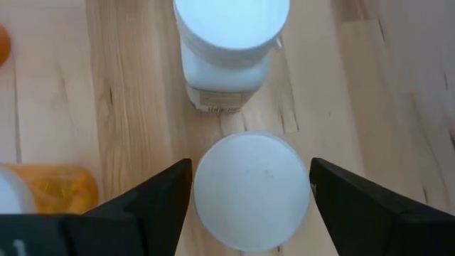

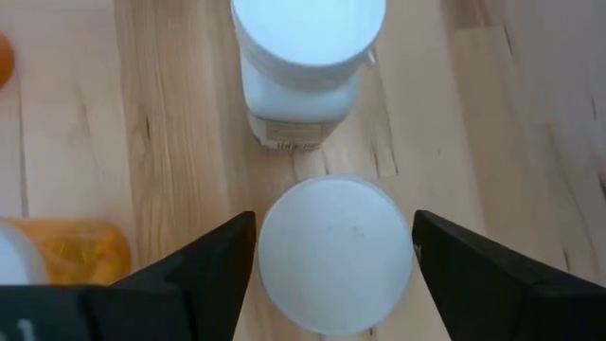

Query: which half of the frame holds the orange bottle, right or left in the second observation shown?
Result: left
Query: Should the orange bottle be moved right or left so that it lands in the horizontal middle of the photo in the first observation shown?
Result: right
